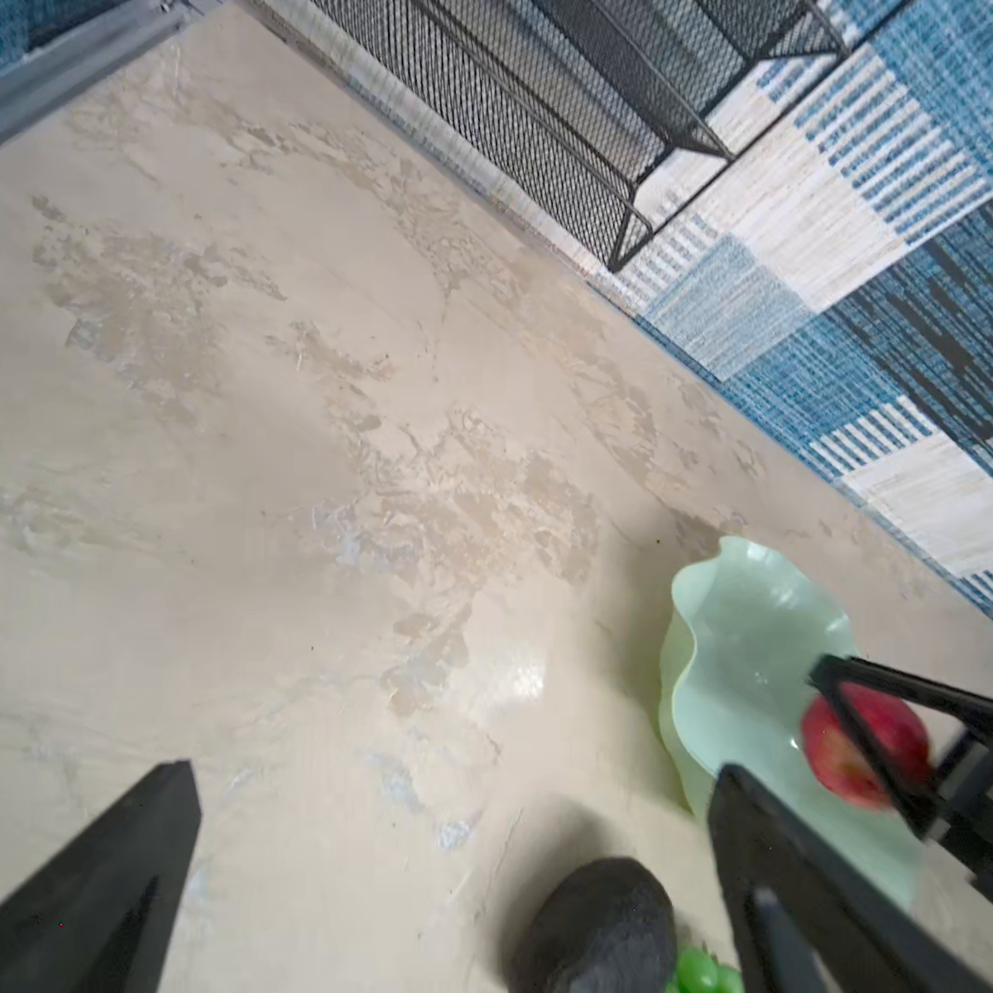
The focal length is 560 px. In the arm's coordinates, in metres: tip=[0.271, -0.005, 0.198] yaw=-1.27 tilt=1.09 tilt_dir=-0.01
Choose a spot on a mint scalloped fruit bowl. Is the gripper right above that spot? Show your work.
Mint scalloped fruit bowl: at (758, 622)
Where the gripper would land: (220, 825)
Offset right in the image ≈ 0.366 m
Offset up in the image ≈ 0.125 m
Image right, in the arm's axes = (cos(yaw), sin(yaw)) = (cos(-1.27), sin(-1.27)) = (0.296, -0.955)
Image up, in the arm's axes = (-sin(yaw), cos(yaw)) = (0.955, 0.296)
Move = offset right * image right + offset up * image up = 0.366 * (0.296, -0.955) + 0.125 * (0.955, 0.296) = (0.228, -0.313) m
Goal = tip + move = (0.271, -0.005) + (0.228, -0.313) = (0.499, -0.318) m
Distance to move = sqrt(0.228^2 + (-0.313)^2) = 0.387 m
Lined up (within 0.02 m)? 0.387 >= 0.02, so no
